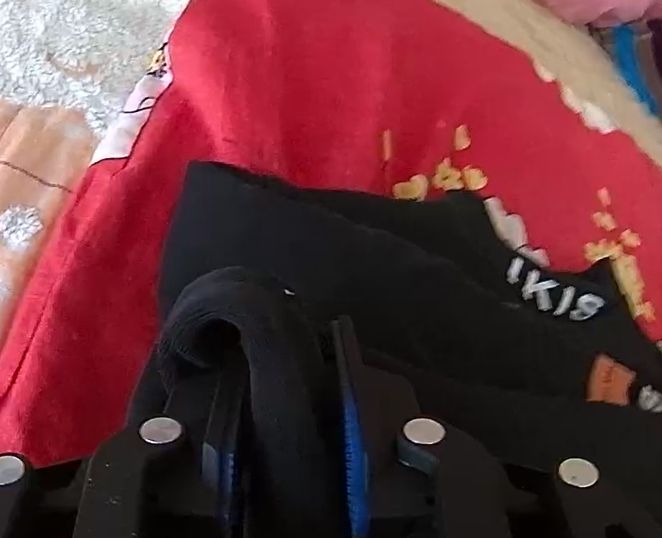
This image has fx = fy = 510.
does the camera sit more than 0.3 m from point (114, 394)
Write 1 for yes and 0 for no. 0
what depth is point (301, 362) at roughly 0.095 m
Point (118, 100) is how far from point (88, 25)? roughly 0.054 m
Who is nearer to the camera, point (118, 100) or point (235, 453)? point (235, 453)
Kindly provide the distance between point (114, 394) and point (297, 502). roughly 0.090 m
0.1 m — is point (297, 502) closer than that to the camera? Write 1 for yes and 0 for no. 1
